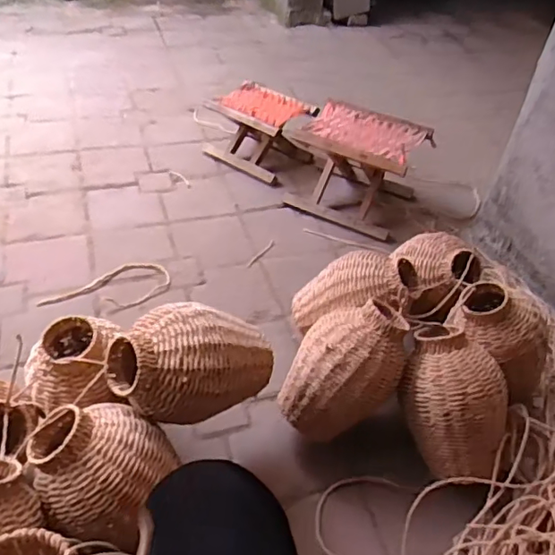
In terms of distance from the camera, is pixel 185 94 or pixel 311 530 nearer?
pixel 311 530

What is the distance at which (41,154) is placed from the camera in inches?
67.26

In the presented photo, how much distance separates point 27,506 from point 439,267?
828mm

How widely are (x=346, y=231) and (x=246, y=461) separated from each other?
0.774 m

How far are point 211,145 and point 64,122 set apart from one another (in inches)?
20.76

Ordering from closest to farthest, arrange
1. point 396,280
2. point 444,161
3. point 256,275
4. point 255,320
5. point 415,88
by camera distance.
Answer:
point 396,280 → point 255,320 → point 256,275 → point 444,161 → point 415,88

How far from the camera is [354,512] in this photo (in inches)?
35.96

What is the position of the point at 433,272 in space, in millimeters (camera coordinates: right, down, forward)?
(317, -10, 1101)

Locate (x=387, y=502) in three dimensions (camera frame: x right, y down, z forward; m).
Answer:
(0.187, 0.383, 0.923)

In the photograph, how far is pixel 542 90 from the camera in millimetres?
1261

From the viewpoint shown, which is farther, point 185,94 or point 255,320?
point 185,94

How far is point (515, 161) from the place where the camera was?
1.381 meters

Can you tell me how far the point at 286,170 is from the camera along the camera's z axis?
5.647ft

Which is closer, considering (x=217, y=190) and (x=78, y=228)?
(x=78, y=228)

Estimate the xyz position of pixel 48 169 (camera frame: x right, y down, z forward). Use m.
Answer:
(-0.692, -0.327, 1.643)

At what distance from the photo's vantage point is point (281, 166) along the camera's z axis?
1727mm

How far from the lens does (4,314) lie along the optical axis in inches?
46.99

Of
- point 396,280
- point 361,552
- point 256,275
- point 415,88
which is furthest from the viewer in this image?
point 415,88

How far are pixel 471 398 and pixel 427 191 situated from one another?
980mm

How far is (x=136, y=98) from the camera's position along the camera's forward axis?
2.055 m

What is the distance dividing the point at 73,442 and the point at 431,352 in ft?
1.903

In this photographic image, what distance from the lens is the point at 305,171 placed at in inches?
68.13

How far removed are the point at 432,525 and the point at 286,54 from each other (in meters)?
2.160
